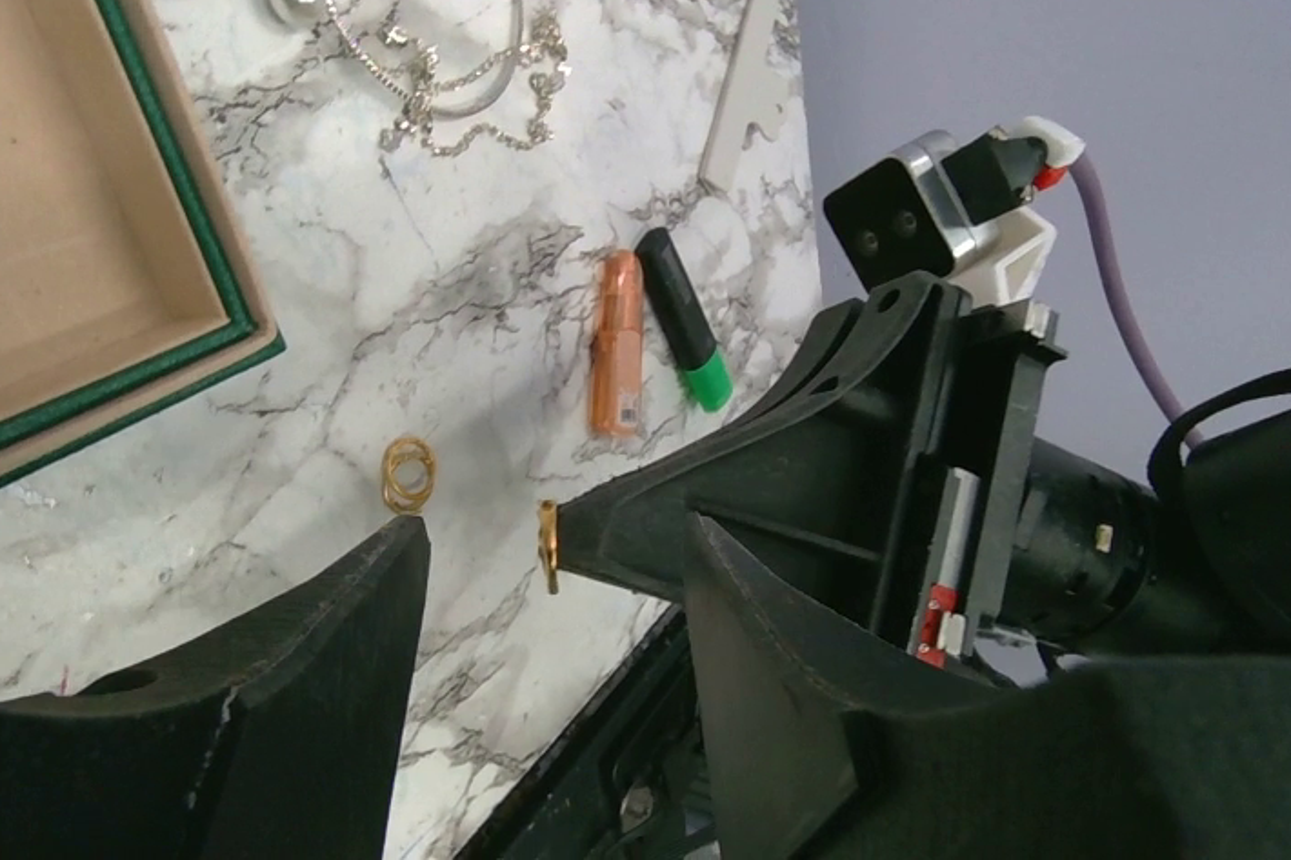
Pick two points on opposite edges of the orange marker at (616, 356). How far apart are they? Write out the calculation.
Actual size ≈ 8.4 cm
Opposite edges: (615, 435), (619, 251)
Apparent size = √((619 − 615)² + (435 − 251)²) = 184 px
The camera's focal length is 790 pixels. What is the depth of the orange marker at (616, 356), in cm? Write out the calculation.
Depth = focal length × actual size ÷ apparent size = 790 × 8.4 ÷ 184 = 36.1 cm
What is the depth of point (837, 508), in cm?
20.1
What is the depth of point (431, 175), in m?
0.275
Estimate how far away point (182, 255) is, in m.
0.152
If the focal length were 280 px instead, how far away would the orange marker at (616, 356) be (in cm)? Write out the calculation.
Depth = focal length × actual size ÷ apparent size = 280 × 8.4 ÷ 184 = 12.8 cm
